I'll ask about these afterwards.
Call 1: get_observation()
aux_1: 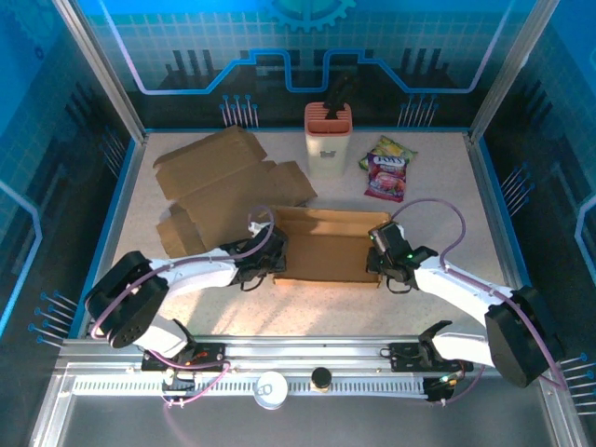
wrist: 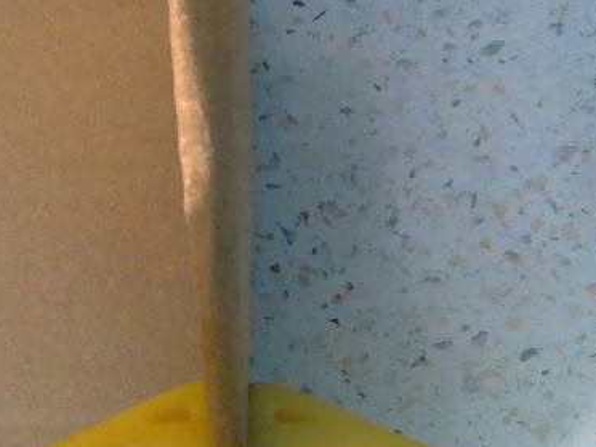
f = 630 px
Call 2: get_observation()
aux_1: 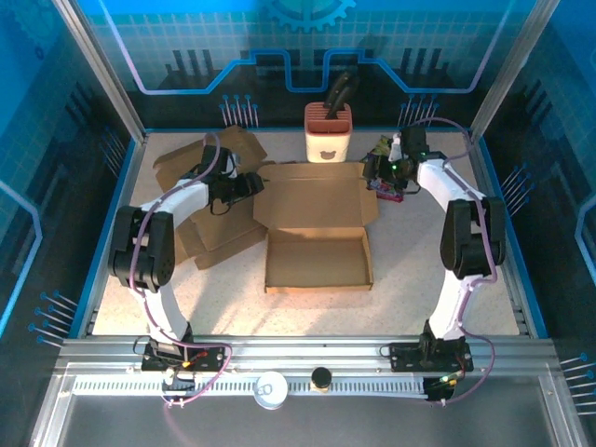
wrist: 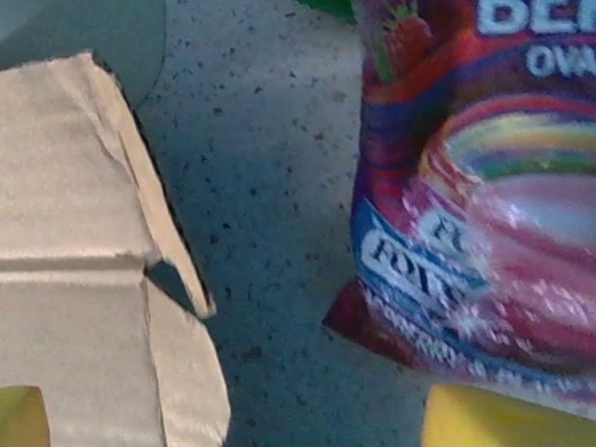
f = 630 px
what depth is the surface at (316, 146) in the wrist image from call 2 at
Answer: Approximately 19.1 cm.
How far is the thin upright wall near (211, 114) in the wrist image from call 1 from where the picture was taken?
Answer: Approximately 6.7 cm.
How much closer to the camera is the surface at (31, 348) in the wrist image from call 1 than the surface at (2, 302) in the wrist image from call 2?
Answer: 3.7 cm.
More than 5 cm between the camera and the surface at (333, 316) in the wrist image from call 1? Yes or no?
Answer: Yes.
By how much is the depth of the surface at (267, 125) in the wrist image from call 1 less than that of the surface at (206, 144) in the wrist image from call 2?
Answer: 7.9 cm.
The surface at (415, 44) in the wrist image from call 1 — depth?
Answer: Approximately 12.5 cm.
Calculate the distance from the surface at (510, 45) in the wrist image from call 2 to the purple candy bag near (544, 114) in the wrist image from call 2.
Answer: Approximately 1.4 cm.
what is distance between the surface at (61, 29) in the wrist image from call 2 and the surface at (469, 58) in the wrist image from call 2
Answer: Approximately 10.8 cm.
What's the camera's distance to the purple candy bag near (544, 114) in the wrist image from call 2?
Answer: Approximately 11.8 cm.
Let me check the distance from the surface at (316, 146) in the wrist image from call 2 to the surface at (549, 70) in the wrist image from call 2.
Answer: Approximately 8.5 cm.
